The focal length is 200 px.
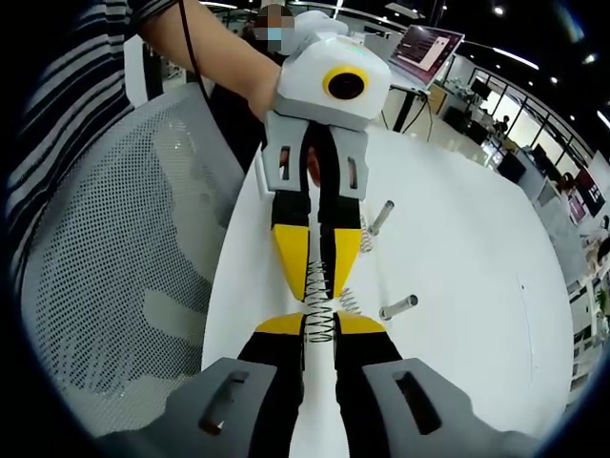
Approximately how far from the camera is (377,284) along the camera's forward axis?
22.8cm

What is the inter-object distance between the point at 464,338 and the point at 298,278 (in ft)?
0.856

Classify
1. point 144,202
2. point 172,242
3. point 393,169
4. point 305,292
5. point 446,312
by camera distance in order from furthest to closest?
point 393,169, point 446,312, point 172,242, point 144,202, point 305,292

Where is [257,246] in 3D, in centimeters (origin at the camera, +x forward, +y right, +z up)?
(23.8, -6.6, -2.3)

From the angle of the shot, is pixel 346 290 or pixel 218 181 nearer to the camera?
pixel 346 290

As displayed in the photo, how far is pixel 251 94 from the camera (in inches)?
6.44

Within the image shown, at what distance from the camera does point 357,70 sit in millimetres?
86

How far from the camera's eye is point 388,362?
0.059m

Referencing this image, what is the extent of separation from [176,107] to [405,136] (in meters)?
0.575

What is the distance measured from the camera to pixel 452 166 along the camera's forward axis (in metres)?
0.473

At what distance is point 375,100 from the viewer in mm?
107

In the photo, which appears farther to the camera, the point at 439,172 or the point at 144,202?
the point at 439,172

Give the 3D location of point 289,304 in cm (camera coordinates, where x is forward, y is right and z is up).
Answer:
(20.1, -2.5, -8.1)

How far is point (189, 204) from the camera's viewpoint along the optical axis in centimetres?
20.6

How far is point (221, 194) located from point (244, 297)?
149 millimetres

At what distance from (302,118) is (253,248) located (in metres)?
0.161

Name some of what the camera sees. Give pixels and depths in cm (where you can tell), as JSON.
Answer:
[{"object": "pins", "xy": [399, 305], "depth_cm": 17.5}, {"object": "grey mesh chair", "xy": [106, 248]}]

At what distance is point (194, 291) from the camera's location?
0.667 ft
